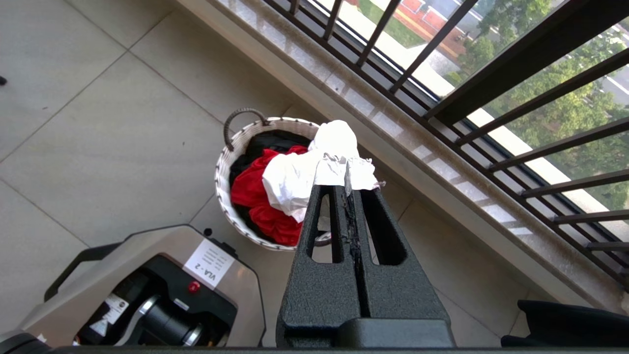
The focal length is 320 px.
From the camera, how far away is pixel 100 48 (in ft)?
3.171

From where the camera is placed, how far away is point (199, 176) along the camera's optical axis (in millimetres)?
943

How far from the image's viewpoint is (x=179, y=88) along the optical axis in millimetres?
976

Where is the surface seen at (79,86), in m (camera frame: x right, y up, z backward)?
(-0.706, 0.281, -0.944)

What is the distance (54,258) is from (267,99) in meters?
0.759

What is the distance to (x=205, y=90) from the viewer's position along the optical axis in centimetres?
98.4

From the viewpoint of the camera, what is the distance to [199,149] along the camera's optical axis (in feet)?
3.136

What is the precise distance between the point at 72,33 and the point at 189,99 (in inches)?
16.26

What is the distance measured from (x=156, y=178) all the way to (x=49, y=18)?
0.603 m

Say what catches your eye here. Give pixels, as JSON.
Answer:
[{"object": "white tee", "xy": [304, 172]}, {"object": "basket", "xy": [224, 177]}]

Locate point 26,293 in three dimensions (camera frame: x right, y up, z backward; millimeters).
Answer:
(-783, -311, -855)

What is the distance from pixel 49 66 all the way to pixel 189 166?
0.522 metres

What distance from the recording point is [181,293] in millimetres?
741

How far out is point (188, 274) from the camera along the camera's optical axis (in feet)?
2.476

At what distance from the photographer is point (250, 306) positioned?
0.781 meters
